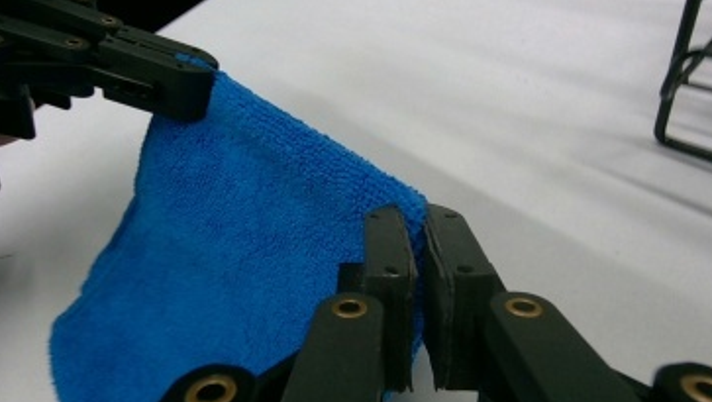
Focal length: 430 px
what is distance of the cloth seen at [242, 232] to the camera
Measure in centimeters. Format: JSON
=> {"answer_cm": 17}
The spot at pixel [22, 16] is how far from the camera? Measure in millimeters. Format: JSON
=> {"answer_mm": 177}
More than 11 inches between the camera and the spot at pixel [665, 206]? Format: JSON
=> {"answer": false}
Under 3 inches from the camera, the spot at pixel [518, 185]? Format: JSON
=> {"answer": false}
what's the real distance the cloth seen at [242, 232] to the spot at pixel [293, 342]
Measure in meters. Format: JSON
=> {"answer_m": 0.05}
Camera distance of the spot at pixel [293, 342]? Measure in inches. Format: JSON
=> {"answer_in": 5}
